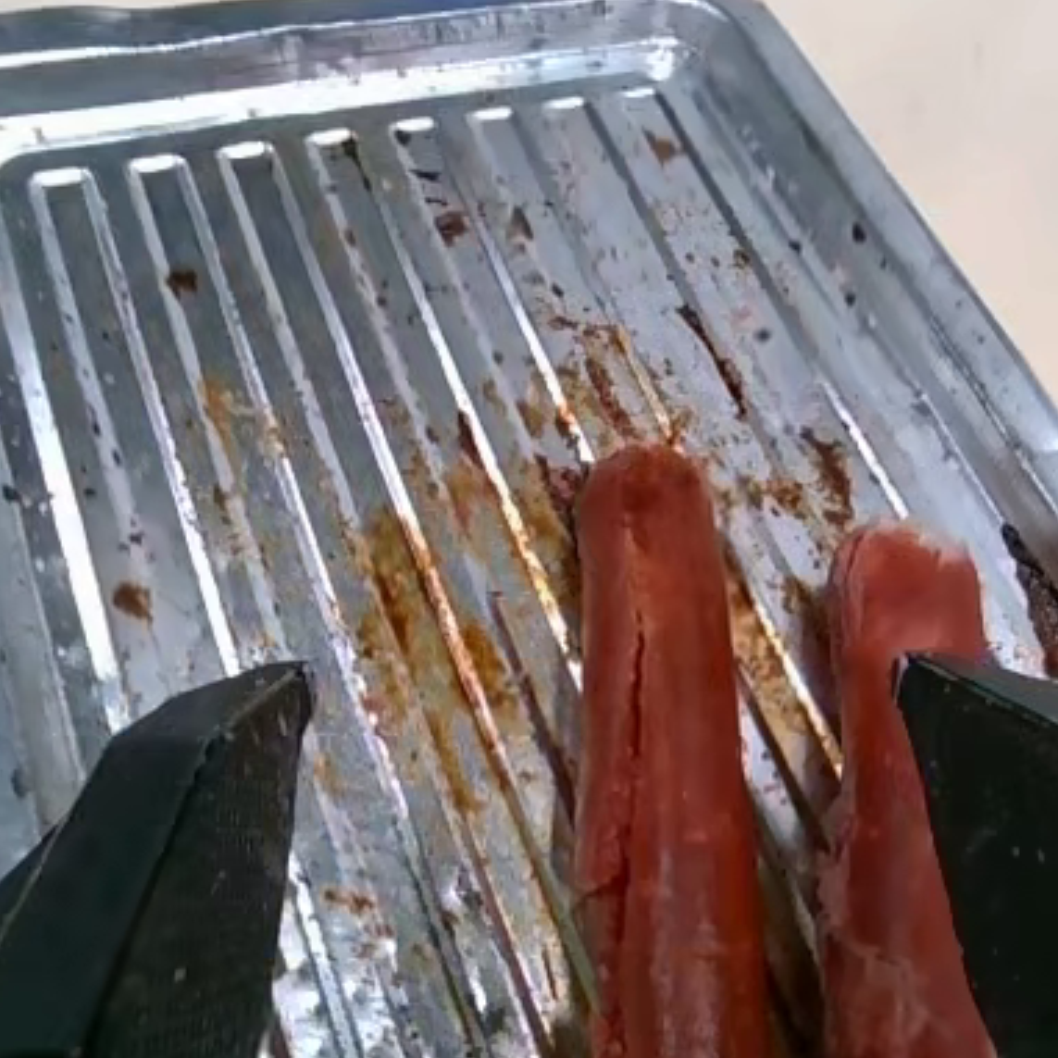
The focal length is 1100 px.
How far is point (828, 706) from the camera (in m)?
0.13
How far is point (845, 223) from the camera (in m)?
0.16
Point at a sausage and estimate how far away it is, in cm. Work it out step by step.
Pixel: (665, 817)
Endpoints: (576, 867), (753, 852)
Span in pixels = √((753 − 576)² + (867 − 852)²) = 178 px
Physical span ≈ 1.8 cm
Distance = focal length × physical span ÷ span in pixels = 1100 × 1.8 ÷ 178 = 11.1 cm
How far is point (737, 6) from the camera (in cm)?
17.2
